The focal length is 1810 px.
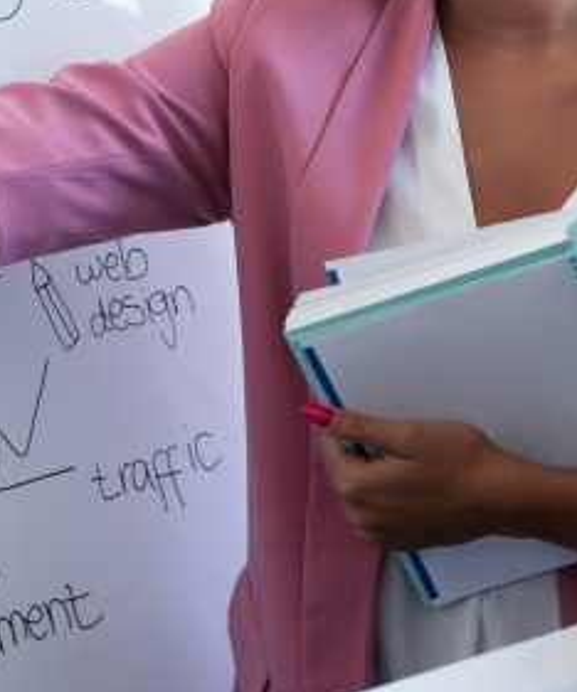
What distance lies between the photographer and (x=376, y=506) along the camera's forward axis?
1.23 m

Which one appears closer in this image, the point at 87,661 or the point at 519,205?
the point at 519,205

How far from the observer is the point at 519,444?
1268mm

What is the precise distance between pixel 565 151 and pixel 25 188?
0.40 m

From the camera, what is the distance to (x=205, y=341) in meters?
1.67

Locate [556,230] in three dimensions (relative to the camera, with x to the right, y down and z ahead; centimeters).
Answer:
(17, -7, 114)

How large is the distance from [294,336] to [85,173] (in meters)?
0.27

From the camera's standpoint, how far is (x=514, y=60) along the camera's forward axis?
1.34 m

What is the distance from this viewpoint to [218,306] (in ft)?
5.50

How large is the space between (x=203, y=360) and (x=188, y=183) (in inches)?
11.3

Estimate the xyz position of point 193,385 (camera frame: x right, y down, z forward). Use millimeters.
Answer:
(-87, 36, 1663)

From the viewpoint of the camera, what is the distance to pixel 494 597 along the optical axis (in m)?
1.29

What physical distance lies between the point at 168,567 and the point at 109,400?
17cm

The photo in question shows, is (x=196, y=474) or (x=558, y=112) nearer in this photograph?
(x=558, y=112)

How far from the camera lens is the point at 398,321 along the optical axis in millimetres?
1169

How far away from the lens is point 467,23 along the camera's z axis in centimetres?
137

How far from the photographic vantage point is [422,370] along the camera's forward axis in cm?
121

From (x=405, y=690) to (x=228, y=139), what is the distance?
0.54 meters

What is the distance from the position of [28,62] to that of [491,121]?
17.6 inches

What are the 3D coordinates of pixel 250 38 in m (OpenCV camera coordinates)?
(-0.03, -0.23, 1.36)

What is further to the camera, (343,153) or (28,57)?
(28,57)
